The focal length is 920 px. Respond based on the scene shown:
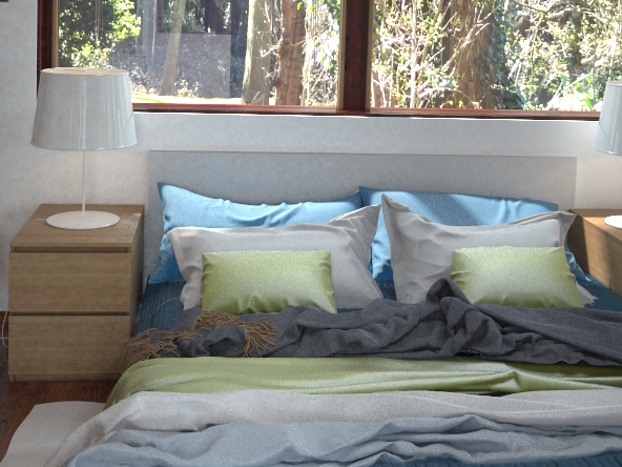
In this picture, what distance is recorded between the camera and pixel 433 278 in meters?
3.43

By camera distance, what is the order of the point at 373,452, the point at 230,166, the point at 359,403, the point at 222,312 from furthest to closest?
the point at 230,166 > the point at 222,312 > the point at 359,403 > the point at 373,452

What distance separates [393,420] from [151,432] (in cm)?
58

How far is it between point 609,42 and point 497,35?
0.53 metres

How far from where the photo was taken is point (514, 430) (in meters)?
2.44

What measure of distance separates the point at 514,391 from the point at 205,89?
6.50ft

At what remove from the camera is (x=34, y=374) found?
345cm

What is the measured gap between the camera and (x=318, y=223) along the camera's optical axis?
3604mm

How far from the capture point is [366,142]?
157 inches

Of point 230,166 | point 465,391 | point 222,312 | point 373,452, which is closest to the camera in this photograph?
point 373,452

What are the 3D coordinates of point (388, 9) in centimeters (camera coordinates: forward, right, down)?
(399, 35, -99)

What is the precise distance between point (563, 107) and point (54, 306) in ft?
7.81

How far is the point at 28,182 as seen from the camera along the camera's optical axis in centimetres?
388

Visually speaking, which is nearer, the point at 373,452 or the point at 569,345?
the point at 373,452

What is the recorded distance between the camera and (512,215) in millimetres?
3893

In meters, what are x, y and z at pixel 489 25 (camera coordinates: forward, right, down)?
(4.05, 0.81, -0.93)

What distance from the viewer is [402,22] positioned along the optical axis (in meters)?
4.01

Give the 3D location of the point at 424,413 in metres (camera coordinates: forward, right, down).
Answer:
(2.43, 0.29, 0.44)

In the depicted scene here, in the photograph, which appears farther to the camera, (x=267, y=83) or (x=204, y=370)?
(x=267, y=83)

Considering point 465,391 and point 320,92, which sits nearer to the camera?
point 465,391

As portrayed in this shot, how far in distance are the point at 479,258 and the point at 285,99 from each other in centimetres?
119

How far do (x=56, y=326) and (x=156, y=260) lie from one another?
68cm

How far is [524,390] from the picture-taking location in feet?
8.74
